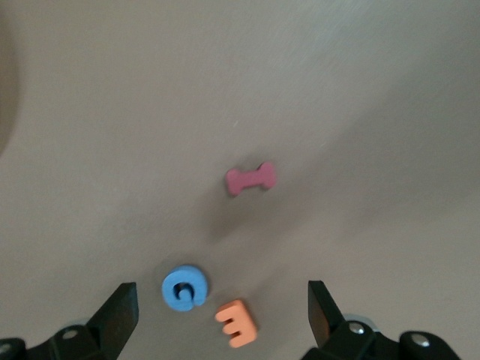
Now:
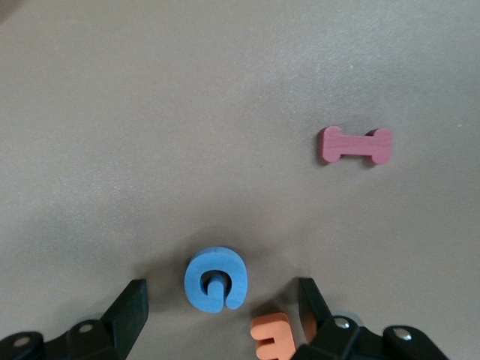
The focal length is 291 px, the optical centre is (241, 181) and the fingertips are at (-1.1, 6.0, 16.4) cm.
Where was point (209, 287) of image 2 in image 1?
[180, 294]
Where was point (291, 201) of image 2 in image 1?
[220, 225]
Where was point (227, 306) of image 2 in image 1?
[195, 304]
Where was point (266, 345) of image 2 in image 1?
[229, 323]
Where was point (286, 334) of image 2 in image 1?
[241, 314]
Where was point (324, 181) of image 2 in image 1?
[238, 206]
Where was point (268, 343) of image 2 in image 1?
[230, 322]
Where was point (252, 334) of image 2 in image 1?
[217, 318]
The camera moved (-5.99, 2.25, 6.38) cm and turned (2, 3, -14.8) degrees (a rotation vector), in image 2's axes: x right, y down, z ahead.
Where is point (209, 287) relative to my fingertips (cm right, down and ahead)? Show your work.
Same point in image 1: (180, 294)
Lens distortion: small
Corrected for the turn = (180, 294) rotated by (-2, -3, 14.8) degrees = (134, 286)
Parallax in x = 134 - 209 = -75 px
Pixels from centre = 134 - 241 = -107 px
Depth = (focal length * move right - pixels from centre * move ahead) / parallax = (291 * (-5.99) - (-107) * 6.38) / (-75) = (-1743.09 - (-682.66)) / (-75) = -1060.43 / (-75) = 14.1 cm
Right of the camera = (x - centre x) * depth / focal length = (209 - 241) * 14.1 / 291 = -1.6 cm
Down from the camera = (y - centre y) * depth / focal length = (287 - 181) * 14.1 / 291 = 5.1 cm
Offset = (right, down, depth) - fingertips = (-1.6, 5.1, 14.1) - (-1.1, 6.0, 16.4) = (-0.5, -0.9, -2.3) cm
Between the fingers? maybe
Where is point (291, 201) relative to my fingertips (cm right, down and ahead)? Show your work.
Same point in image 1: (220, 225)
Lens distortion: small
Corrected for the turn = (220, 225) rotated by (-2, -3, 14.8) degrees = (193, 227)
Parallax in x = 193 - 291 = -98 px
Pixels from centre = 193 - 241 = -48 px
Depth = (focal length * move right - pixels from centre * move ahead) / parallax = (291 * (-5.99) - (-48) * 6.38) / (-98) = (-1743.09 - (-306.24)) / (-98) = -1436.85 / (-98) = 14.7 cm
Right of the camera = (x - centre x) * depth / focal length = (291 - 241) * 14.7 / 291 = 2.5 cm
Down from the camera = (y - centre y) * depth / focal length = (201 - 181) * 14.7 / 291 = 1.0 cm
Offset = (right, down, depth) - fingertips = (2.5, 1.0, 14.7) - (-1.1, 6.0, 16.4) = (3.6, -5.0, -1.7) cm
Between the fingers? no
